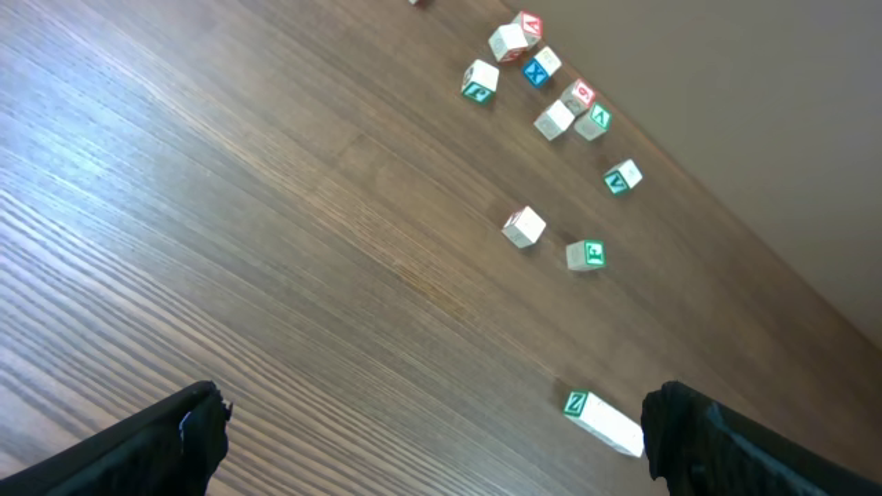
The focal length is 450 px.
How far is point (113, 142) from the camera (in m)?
0.360
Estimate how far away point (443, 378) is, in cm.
43.4
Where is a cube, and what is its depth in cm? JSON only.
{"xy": [525, 226], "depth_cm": 48.1}
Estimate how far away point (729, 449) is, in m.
0.072
